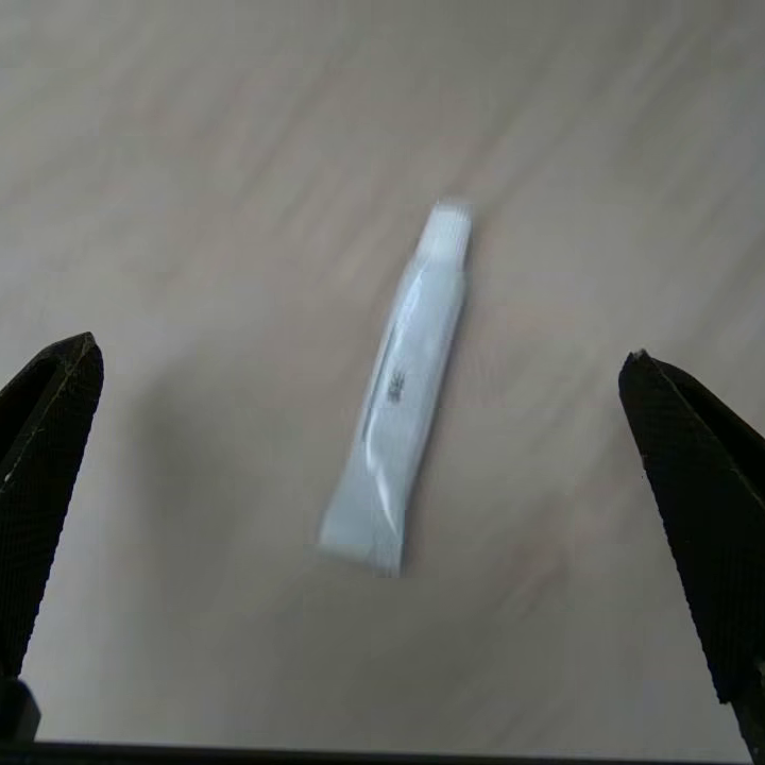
In reality, the small white tube is 13 mm wide.
Lengthwise, the small white tube comes in at around 76 mm.
Seen from the camera, the small white tube lies at a depth of 139 mm.
